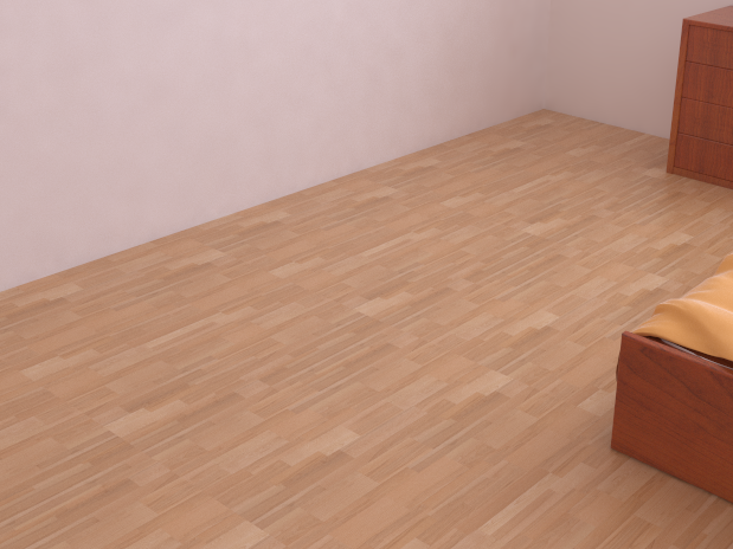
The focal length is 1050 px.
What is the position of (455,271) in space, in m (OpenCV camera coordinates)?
(0.28, -0.01, 3.27)

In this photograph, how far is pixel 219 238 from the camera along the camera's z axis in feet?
11.5

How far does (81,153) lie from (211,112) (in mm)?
485

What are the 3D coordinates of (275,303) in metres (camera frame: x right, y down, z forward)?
(-0.26, 0.08, 3.07)

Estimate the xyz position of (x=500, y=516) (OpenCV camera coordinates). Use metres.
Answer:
(0.28, 0.50, 2.18)

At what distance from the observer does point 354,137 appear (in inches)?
159

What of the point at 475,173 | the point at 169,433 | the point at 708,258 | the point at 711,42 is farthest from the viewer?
the point at 475,173

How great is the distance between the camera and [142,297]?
311 centimetres

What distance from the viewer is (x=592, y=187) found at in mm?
3952

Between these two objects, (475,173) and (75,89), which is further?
(475,173)

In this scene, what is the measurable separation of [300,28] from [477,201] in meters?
0.89

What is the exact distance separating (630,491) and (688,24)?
222 cm

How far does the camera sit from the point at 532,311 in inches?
119

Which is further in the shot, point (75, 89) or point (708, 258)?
point (708, 258)

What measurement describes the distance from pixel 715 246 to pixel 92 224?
2.01 metres

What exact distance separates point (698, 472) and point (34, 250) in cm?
200

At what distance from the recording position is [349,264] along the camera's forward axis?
3.32 meters

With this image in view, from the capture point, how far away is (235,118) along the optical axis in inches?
141

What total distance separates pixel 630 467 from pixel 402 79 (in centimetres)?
222

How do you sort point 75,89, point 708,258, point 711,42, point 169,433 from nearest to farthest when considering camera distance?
point 169,433
point 75,89
point 708,258
point 711,42

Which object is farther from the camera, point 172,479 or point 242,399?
point 242,399

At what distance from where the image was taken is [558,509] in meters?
2.20

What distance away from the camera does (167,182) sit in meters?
3.46
